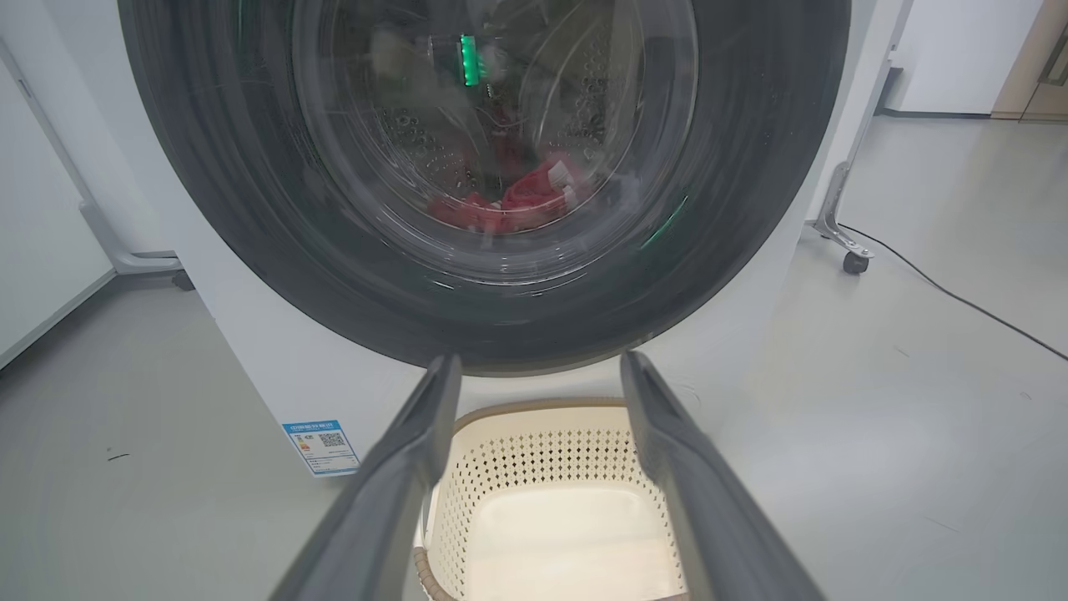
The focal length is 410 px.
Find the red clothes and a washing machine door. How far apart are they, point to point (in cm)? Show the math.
Red clothes: pixel (516, 201), depth ≈ 43.9 cm
Washing machine door: pixel (250, 251), depth ≈ 30.7 cm
Gap across the image ≈ 21.4 cm
Depth gap = 43.9 - 30.7 = 13.2 cm
Straight-line distance = √(gap across the image² + depth gap²) = √(21.4² + 13.2²) = 25.1 cm
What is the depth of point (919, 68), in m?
2.470
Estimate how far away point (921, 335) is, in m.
0.819
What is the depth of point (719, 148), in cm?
30.8
